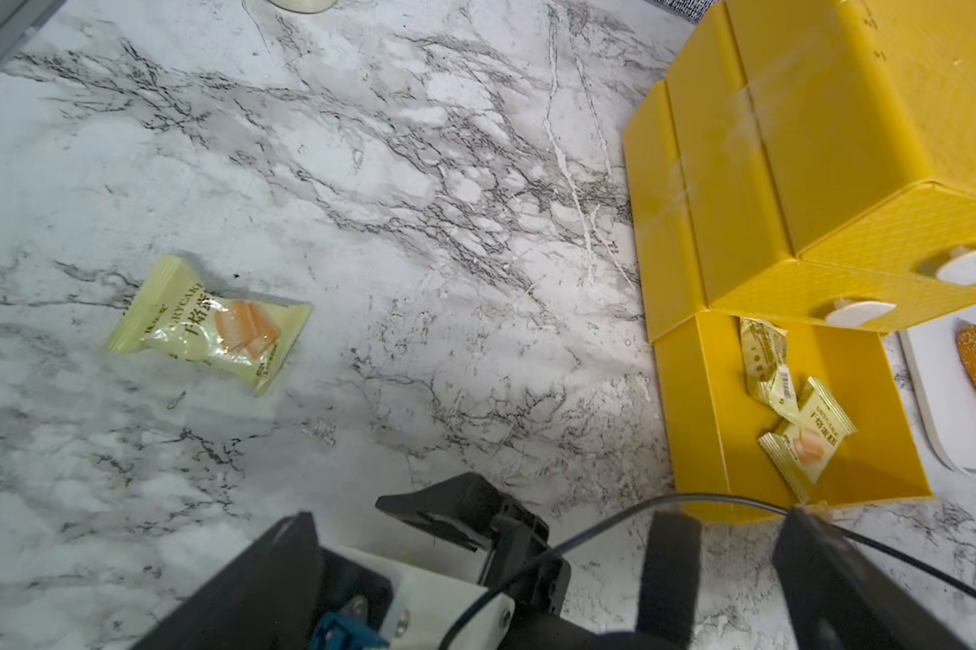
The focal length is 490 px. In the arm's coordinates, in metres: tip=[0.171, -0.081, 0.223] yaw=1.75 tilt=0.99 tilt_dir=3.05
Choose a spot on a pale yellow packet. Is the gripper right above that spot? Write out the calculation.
Pale yellow packet: at (236, 336)
Going straight down, the gripper lands at: (396, 530)
Error right in the image ~ -0.098 m
Error up in the image ~ 0.088 m
Image right, in the arm's axes = (cos(yaw), sin(yaw)) = (cos(1.75), sin(1.75)) = (-0.178, 0.984)
Image up, in the arm's axes = (-sin(yaw), cos(yaw)) = (-0.984, -0.178)
Move = error right * image right + error up * image up = -0.098 * (-0.178, 0.984) + 0.088 * (-0.984, -0.178) = (-0.069, -0.112) m
Target = tip + move = (0.171, -0.081) + (-0.069, -0.112) = (0.102, -0.193) m
Distance to move = sqrt((-0.069)**2 + (-0.112)**2) = 0.132 m
Lined up (within 0.02 m)? 0.132 >= 0.02, so no
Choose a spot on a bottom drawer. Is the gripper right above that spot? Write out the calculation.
Bottom drawer: at (869, 479)
Going straight down, the gripper lands at: (396, 530)
Error right in the image ~ 0.362 m
Error up in the image ~ 0.031 m
Image right, in the arm's axes = (cos(yaw), sin(yaw)) = (cos(1.75), sin(1.75)) = (-0.178, 0.984)
Image up, in the arm's axes = (-sin(yaw), cos(yaw)) = (-0.984, -0.178)
Move = error right * image right + error up * image up = 0.362 * (-0.178, 0.984) + 0.031 * (-0.984, -0.178) = (-0.095, 0.351) m
Target = tip + move = (0.171, -0.081) + (-0.095, 0.351) = (0.076, 0.270) m
Distance to move = sqrt((-0.095)**2 + 0.351**2) = 0.364 m
Lined up (within 0.02 m)? 0.364 >= 0.02, so no
